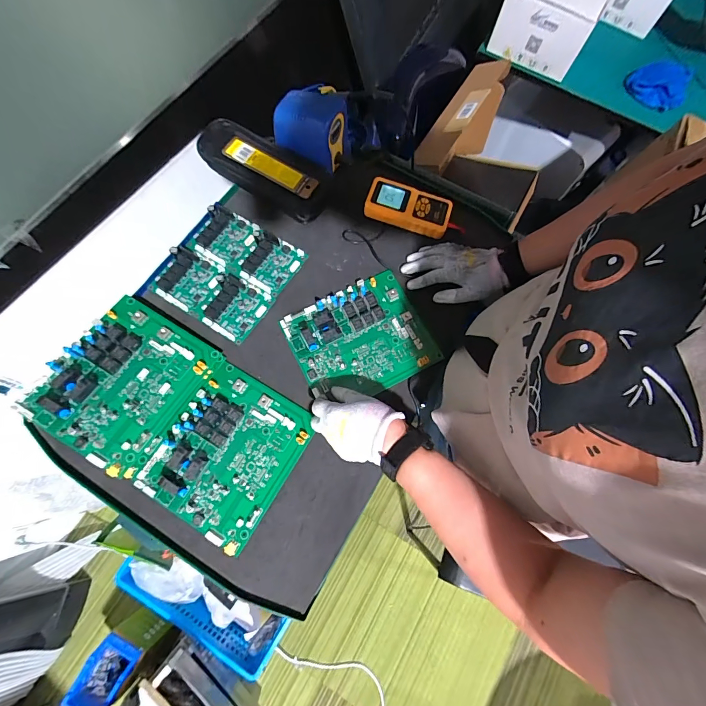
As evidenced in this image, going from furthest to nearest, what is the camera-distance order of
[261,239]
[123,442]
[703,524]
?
[261,239]
[123,442]
[703,524]

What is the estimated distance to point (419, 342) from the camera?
1.750ft

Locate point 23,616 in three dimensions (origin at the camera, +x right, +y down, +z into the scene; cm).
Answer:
(-90.7, 72.4, 96.6)

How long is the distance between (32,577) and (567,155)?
2.02 m

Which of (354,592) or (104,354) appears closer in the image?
(104,354)

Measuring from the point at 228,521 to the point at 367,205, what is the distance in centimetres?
51.4

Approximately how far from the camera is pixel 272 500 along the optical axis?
0.47 m

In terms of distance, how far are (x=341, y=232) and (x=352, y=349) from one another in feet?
0.69

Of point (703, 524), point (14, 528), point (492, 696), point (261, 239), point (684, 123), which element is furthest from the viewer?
point (492, 696)

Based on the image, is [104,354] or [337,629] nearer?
[104,354]

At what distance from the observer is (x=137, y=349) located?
0.50 metres

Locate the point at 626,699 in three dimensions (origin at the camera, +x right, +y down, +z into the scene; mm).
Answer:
(153, 194, 196)

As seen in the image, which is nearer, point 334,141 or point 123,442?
point 123,442

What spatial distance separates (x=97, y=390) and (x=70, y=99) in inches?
62.24

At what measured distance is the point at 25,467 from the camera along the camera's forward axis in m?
0.77

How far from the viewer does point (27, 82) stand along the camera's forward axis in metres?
1.23

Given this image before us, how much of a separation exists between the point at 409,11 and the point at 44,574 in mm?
1916

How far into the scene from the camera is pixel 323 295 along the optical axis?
0.57 m

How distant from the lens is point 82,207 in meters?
0.72

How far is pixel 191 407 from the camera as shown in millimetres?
498

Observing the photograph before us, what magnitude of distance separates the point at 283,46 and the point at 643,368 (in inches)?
41.89

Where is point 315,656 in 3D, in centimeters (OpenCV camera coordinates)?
(-12.2, 97.1, 112.5)

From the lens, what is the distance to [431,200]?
1.945 ft
